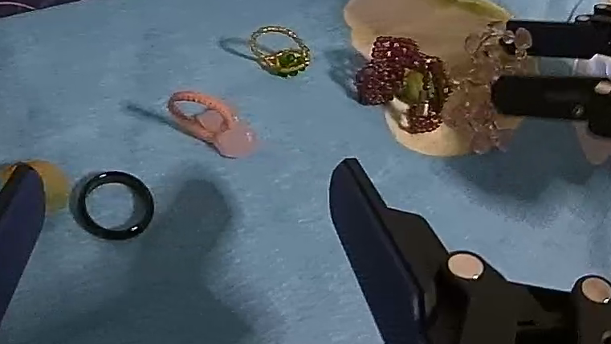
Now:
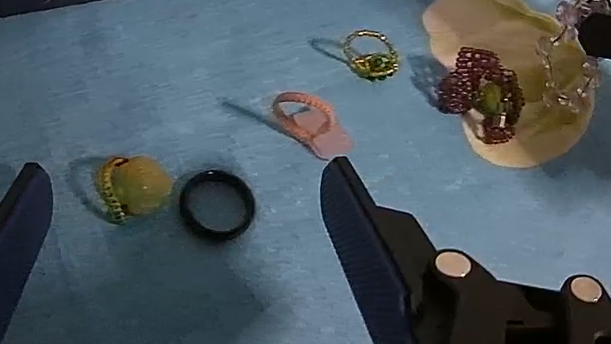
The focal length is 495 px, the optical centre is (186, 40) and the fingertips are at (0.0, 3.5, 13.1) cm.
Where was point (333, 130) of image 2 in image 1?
[234, 128]
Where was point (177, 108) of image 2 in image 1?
[82, 114]
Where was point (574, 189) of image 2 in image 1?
[514, 174]
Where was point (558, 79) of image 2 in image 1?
[488, 66]
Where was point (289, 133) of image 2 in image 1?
[191, 132]
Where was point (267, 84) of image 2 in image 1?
[174, 86]
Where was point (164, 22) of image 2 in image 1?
[75, 32]
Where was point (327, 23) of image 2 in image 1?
[239, 22]
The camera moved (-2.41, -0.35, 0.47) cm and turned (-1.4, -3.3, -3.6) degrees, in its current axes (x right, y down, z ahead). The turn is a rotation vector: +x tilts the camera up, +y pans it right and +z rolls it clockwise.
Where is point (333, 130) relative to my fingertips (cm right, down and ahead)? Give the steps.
Same point in image 1: (234, 128)
Lens distortion: too large to triangulate
Depth by eye ≈ 16.4 cm
Right of the camera ≈ 5.1 cm
Down from the camera ≈ 3.1 cm
Offset = (right, down, depth) − fingertips = (5.1, 3.1, 16.4) − (0.0, 3.5, 13.1) = (5.1, -0.4, 3.3) cm
Between the fingers? no
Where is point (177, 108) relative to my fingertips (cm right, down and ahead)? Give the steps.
Same point in image 1: (82, 114)
Lens distortion: small
With the camera's turn undone = (82, 114) rotated by (1.4, 3.3, 3.6) degrees = (108, 95)
Shift in x = 108 − 177 = -69 px
Pixels from centre = 108 − 186 = -78 px
Depth = (focal length × move right − pixels from centre × move ahead) ÷ shift = (495 × (-2.41) − (-78) × 0.47) ÷ (-69) = (-1192.95 − (-36.66)) ÷ (-69) = -1156.29 ÷ (-69) = 16.8 cm
Right of the camera = (x − centre x) × depth ÷ focal length = (177 − 186) × 16.8 ÷ 495 = -0.3 cm
Down from the camera = (y − centre y) × depth ÷ focal length = (108 − 40) × 16.8 ÷ 495 = 2.3 cm
Offset = (right, down, depth) − fingertips = (-0.3, 2.3, 16.8) − (0.0, 3.5, 13.1) = (-0.3, -1.2, 3.7) cm
Between the fingers? no
